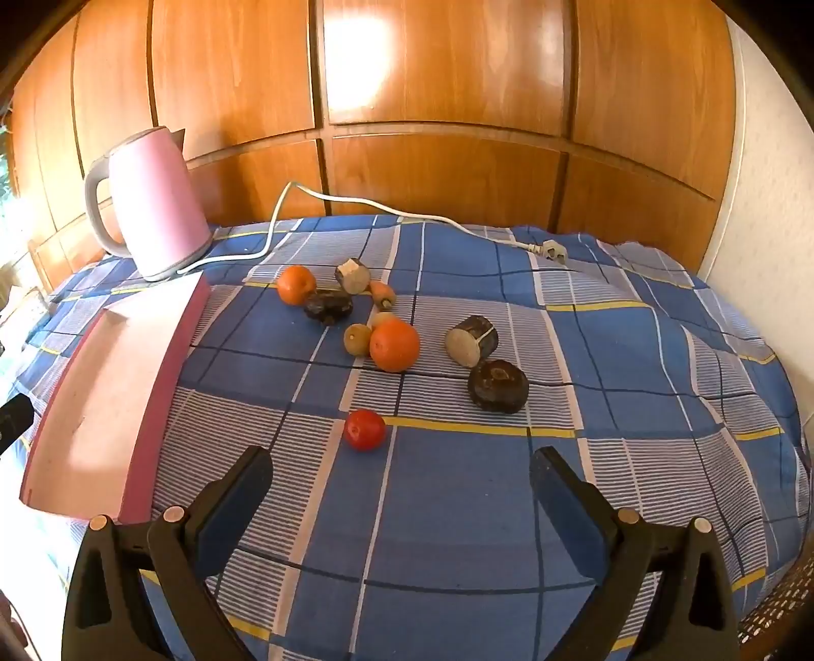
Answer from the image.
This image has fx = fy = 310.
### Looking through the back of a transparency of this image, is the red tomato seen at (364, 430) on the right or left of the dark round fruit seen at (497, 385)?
Right

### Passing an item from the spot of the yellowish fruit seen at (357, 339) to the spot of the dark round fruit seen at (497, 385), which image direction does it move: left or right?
Right

